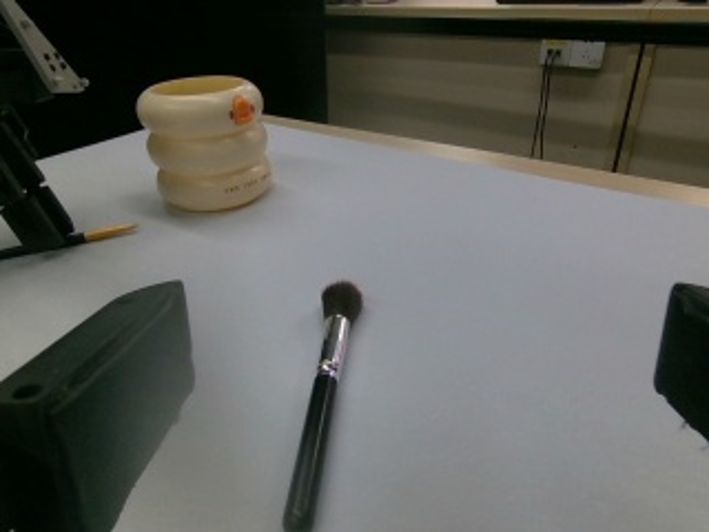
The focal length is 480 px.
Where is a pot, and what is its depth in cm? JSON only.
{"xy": [204, 140], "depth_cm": 38.6}
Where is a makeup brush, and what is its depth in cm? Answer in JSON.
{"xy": [322, 389], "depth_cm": 22.7}
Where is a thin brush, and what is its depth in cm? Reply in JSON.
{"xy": [74, 238], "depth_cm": 37.4}
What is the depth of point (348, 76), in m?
1.766
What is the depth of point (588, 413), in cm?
22.3
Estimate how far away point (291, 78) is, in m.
1.410
